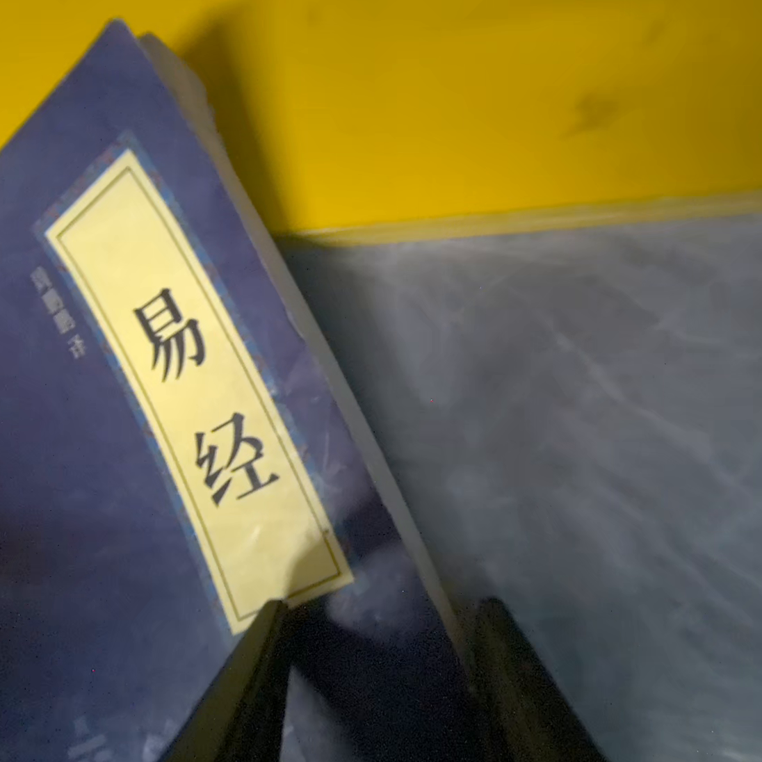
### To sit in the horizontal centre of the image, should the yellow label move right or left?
right

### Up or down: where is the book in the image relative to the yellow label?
down

